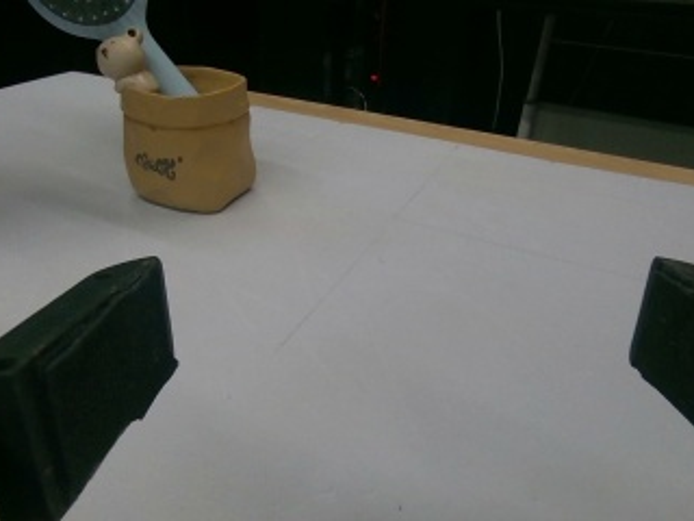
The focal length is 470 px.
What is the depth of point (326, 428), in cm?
17.7
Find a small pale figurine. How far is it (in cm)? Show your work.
Location: (120, 55)
Endpoints: (102, 72), (143, 59)
Apparent size = √((143 − 102)² + (72 − 59)²) = 43 px
Real size ≈ 2.4 cm
Depth = focal length × real size ÷ apparent size = 470 × 2.4 ÷ 43 = 26.2 cm
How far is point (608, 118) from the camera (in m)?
1.494
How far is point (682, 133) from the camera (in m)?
1.415
